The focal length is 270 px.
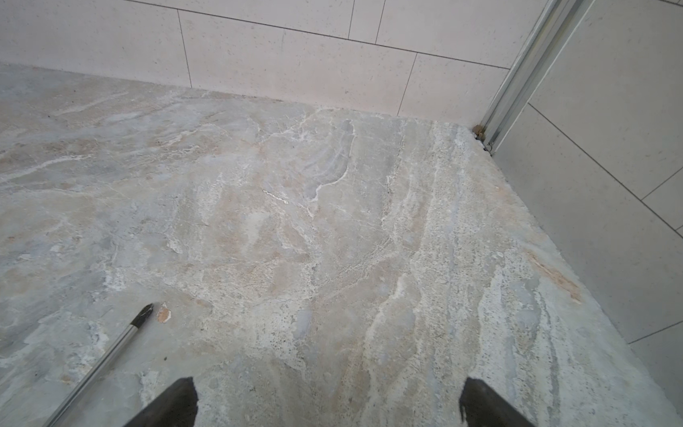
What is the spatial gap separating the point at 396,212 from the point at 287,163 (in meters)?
0.125

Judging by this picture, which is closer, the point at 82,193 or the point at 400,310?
the point at 400,310

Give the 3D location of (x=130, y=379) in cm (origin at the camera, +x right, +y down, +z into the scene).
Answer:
(-11.3, 8.3, 13.3)

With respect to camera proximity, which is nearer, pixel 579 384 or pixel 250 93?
pixel 579 384

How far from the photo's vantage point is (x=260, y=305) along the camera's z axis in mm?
175

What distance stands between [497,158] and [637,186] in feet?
0.617

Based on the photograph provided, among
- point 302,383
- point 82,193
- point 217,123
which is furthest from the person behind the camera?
point 217,123

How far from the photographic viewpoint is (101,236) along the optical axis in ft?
0.625

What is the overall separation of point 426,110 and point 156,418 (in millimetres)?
459

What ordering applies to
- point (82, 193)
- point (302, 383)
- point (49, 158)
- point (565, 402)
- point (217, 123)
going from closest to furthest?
point (302, 383)
point (565, 402)
point (82, 193)
point (49, 158)
point (217, 123)

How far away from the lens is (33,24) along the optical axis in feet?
1.084

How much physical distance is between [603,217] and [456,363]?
252 mm

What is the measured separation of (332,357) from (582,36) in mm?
441

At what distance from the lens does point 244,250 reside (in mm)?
203

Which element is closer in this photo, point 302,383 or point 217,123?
point 302,383

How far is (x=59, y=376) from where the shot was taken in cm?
12.8

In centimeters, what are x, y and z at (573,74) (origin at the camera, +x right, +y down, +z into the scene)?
(27.7, -15.4, 35.3)

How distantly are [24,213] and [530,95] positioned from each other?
56.8 centimetres

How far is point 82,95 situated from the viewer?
12.66 inches

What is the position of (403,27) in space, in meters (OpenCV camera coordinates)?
(0.079, -0.224, 0.374)

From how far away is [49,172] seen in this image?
225 millimetres

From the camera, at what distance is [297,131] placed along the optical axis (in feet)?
1.113

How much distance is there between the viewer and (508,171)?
0.429 metres
